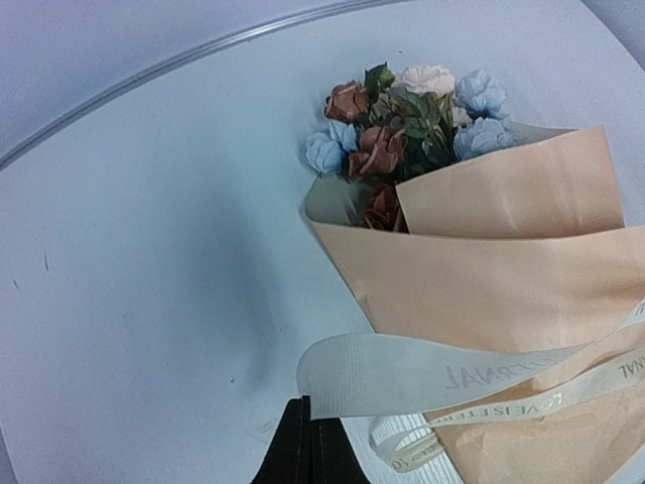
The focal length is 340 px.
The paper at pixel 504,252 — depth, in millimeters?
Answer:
207
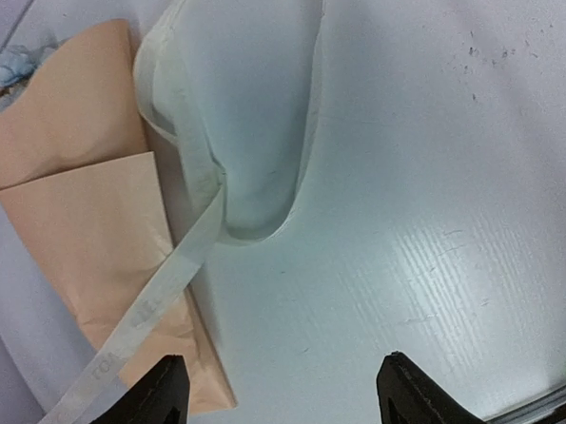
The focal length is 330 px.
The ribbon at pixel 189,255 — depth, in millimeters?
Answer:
236
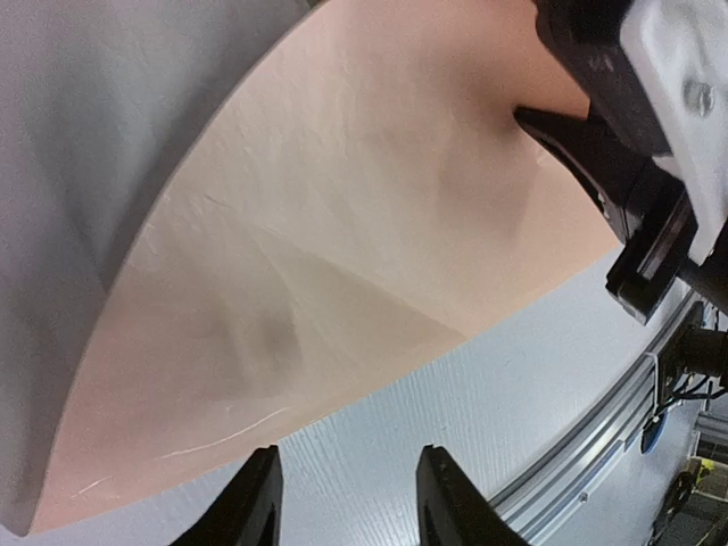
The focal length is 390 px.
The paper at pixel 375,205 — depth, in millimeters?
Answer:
193
